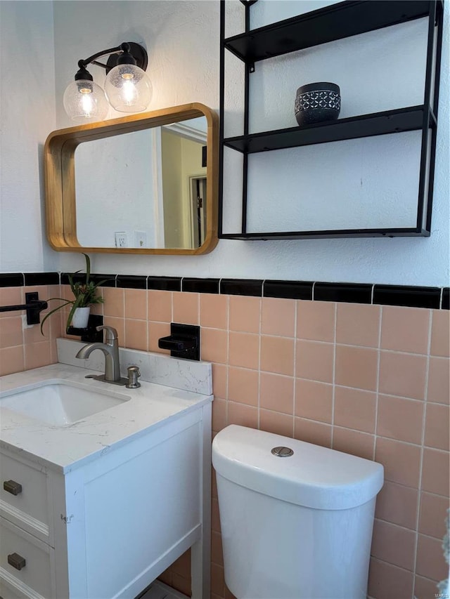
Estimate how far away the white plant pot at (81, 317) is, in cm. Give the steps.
Endpoints: (80, 307), (80, 329)
Physical size: about 8.0 cm
Apparent size = 329 - 307 = 22 px
Focal length: about 410 px
Distance from the camera = focal length * physical size / apparent size = 410 * 8.0 / 22 = 149.1 cm
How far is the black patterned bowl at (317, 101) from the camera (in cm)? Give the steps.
Endpoints: (294, 104), (341, 104)
Physical size: about 11.2 cm
Apparent size = 341 - 294 = 47 px
Distance from the camera = focal length * physical size / apparent size = 410 * 11.2 / 47 = 97.7 cm
